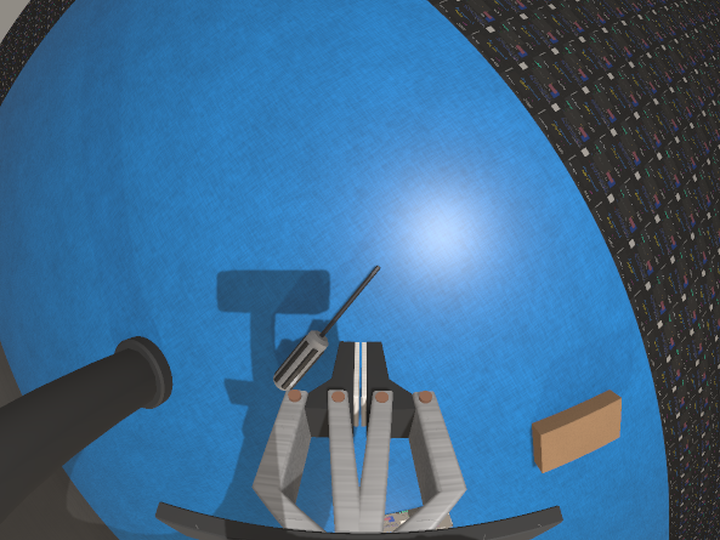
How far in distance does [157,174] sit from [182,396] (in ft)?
0.854

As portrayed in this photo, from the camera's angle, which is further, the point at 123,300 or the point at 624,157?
the point at 624,157

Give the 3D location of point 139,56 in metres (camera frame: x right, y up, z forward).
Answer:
(-0.309, 0.299, 0.305)

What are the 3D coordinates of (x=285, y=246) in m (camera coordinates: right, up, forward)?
(-0.070, 0.022, 0.298)

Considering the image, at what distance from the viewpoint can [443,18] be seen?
268mm

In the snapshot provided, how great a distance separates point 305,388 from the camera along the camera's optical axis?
0.305 meters

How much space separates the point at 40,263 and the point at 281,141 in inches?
18.19

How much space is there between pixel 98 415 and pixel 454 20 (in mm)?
1349

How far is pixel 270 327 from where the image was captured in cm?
30.4

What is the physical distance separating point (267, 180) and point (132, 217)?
0.603 feet

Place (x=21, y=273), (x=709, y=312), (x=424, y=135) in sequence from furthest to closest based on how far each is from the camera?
1. (x=709, y=312)
2. (x=21, y=273)
3. (x=424, y=135)

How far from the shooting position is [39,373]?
14.22 inches

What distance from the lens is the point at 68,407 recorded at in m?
0.175

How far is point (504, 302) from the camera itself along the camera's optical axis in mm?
281

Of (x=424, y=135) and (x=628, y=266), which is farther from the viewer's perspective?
(x=628, y=266)

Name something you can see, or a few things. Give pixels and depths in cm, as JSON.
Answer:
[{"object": "screwdriver", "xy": [311, 347], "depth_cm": 27.9}, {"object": "box", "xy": [577, 431], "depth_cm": 25.3}]

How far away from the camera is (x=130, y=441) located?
1.115 feet

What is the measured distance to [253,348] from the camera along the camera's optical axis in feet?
1.010
